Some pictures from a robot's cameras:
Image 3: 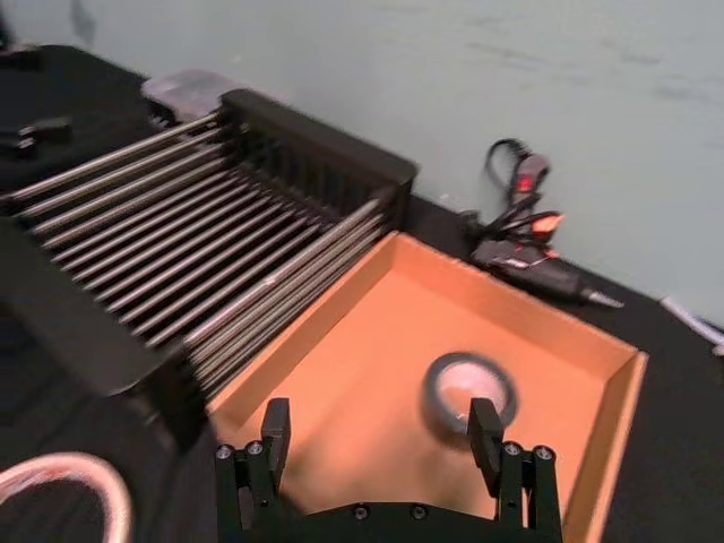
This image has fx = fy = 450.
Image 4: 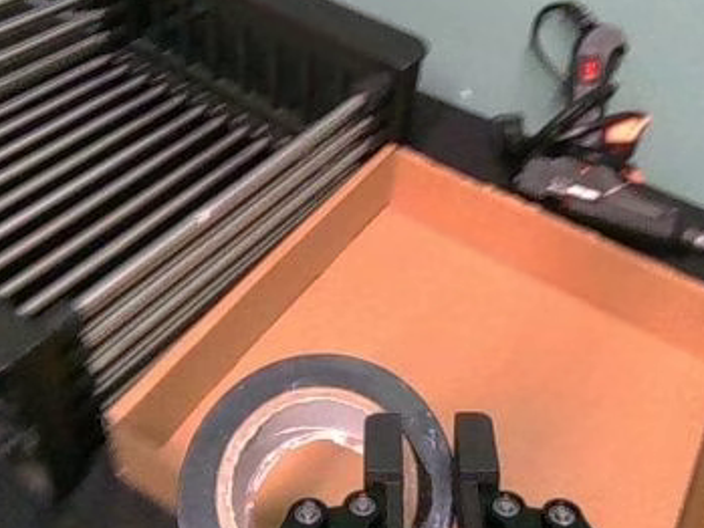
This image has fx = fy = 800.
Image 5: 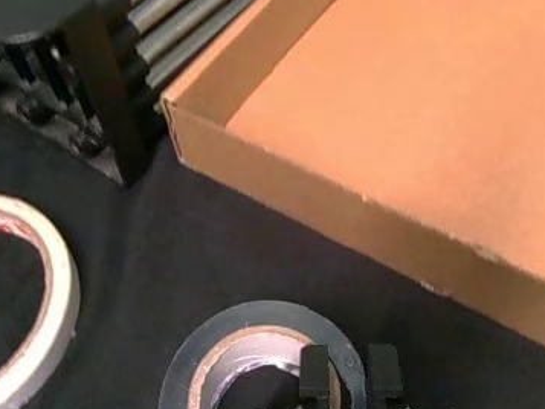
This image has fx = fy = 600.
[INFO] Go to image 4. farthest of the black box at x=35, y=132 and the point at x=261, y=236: black box at x=35, y=132
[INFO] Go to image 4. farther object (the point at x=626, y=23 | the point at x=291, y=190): point at x=626, y=23
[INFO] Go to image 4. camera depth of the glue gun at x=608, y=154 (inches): 16
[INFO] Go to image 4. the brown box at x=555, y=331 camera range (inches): 15
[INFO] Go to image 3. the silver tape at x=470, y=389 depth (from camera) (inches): 12
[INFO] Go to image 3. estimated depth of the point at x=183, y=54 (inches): 23
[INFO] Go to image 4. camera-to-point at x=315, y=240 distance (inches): 15
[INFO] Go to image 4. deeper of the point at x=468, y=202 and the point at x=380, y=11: point at x=380, y=11
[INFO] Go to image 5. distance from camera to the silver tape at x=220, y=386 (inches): 8
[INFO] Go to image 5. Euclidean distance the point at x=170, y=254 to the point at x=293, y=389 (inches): 3
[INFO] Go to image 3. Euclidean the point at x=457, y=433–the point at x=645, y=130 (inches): 10
